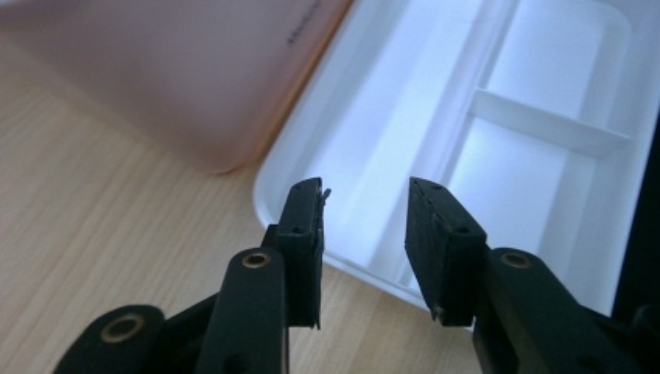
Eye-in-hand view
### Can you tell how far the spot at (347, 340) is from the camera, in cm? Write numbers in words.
sixteen centimetres

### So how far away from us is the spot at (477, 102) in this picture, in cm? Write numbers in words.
nineteen centimetres

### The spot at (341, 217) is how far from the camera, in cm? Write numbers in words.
eighteen centimetres

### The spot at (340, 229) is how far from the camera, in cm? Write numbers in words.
eighteen centimetres

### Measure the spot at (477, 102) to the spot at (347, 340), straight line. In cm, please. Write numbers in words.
fourteen centimetres

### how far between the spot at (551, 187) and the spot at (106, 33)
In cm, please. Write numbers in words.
twenty centimetres

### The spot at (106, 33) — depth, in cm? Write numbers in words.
ten centimetres

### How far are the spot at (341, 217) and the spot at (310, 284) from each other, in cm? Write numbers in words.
eleven centimetres

